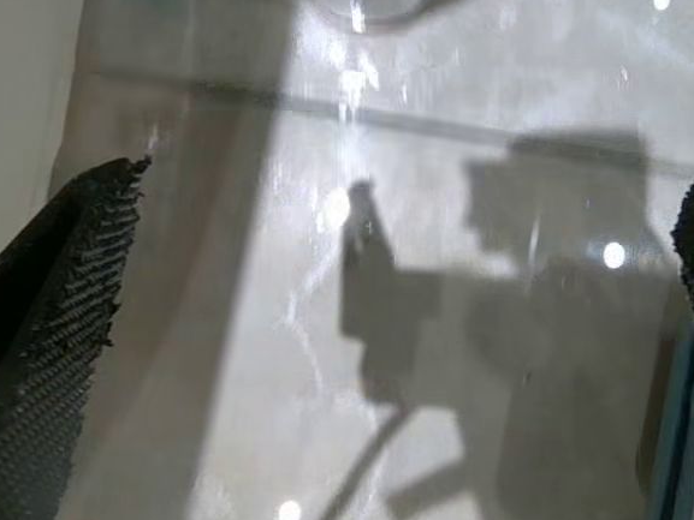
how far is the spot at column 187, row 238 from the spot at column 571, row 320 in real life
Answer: The vector from the spot at column 571, row 320 to the spot at column 187, row 238 has a length of 6.5 in.
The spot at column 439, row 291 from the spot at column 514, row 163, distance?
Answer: The distance of the spot at column 439, row 291 from the spot at column 514, row 163 is about 2.4 in.
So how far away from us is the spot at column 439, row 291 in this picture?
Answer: From the viewpoint of this photo, the spot at column 439, row 291 is 12.7 in away.
